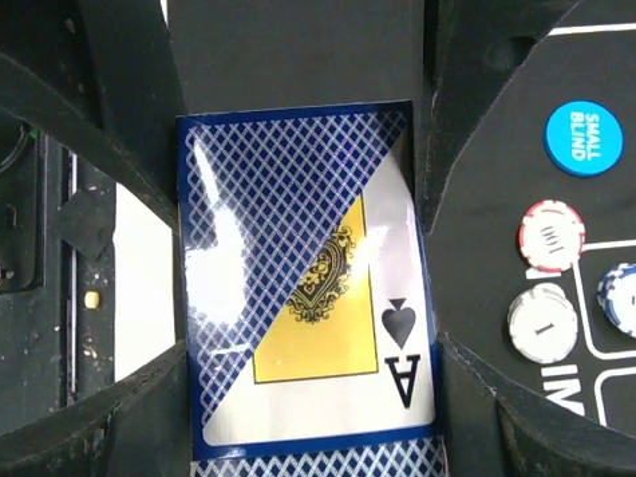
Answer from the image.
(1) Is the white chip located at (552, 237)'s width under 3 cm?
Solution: no
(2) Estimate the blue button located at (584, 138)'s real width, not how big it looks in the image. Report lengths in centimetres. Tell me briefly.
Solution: Just about 5.0 cm.
